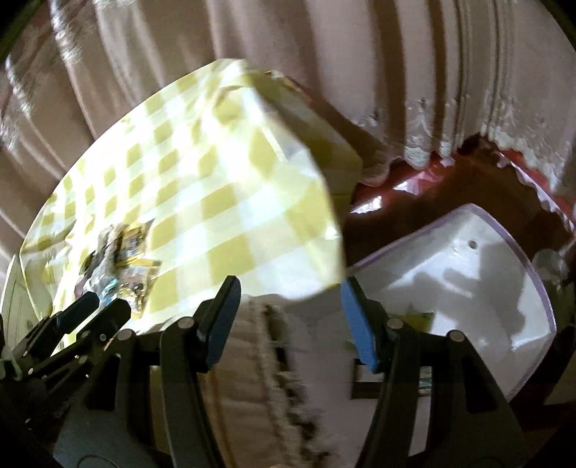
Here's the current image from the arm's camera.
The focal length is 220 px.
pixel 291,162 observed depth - 25.9 cm
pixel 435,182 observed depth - 103.3 cm
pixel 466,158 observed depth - 104.1 cm
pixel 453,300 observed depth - 26.5 cm
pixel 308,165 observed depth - 25.5 cm
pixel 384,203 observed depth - 107.4 cm
